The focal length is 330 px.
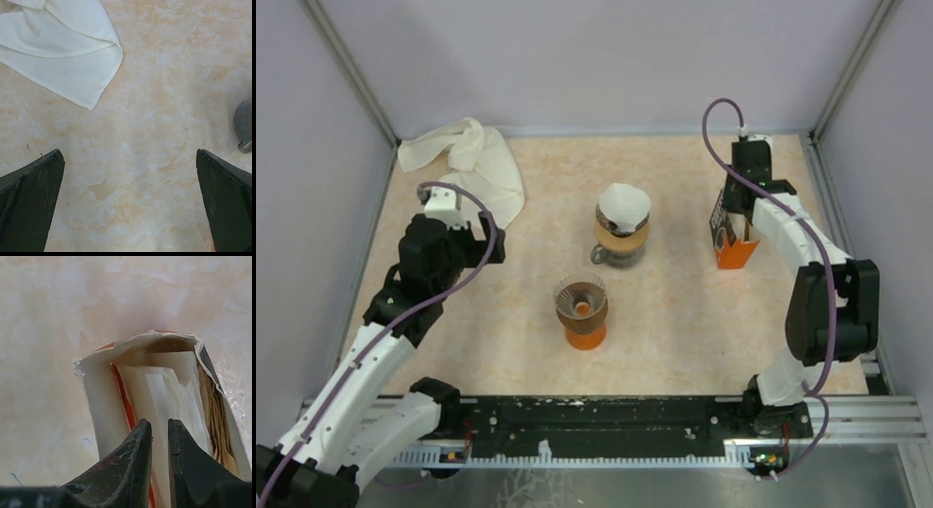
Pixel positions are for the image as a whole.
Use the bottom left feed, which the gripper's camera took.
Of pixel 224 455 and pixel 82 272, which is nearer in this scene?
pixel 224 455

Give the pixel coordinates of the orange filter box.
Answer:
[101,400]

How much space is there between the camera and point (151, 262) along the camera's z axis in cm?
25.6

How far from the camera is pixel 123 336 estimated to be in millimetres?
264

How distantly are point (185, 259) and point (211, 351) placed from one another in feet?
0.246

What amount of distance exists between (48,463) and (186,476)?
0.708 ft

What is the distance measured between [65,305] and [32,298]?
2.6cm

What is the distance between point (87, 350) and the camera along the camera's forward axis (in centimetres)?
26.7

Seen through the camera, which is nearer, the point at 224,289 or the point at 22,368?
the point at 224,289

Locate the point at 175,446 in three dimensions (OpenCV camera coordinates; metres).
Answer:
(0.016, 0.021, 0.108)

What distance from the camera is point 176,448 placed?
105 mm

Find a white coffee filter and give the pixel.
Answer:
(171, 394)

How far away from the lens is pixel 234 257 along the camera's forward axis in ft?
0.818

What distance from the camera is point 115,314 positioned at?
0.861 feet

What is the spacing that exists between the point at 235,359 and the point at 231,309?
4.0 cm

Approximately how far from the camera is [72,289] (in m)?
0.264

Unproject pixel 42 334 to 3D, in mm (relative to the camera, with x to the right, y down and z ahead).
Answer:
(-64, -37, 270)

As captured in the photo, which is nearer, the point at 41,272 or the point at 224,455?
the point at 224,455

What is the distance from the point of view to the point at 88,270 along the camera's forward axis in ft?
0.857
